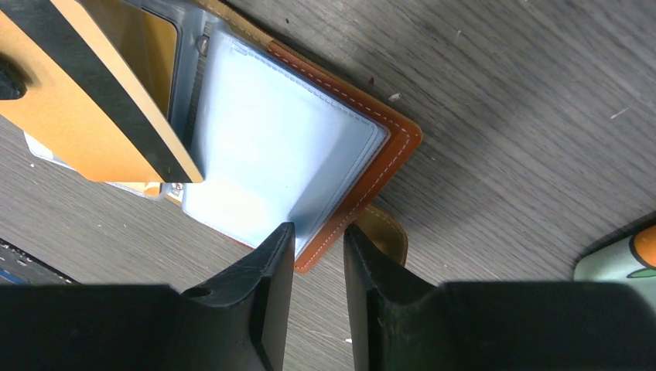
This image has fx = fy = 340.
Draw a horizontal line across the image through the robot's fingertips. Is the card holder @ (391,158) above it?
yes
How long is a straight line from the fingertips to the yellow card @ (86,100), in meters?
0.096 meters
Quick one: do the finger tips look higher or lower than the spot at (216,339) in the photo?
higher
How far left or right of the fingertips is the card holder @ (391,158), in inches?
1.0 inches to the right
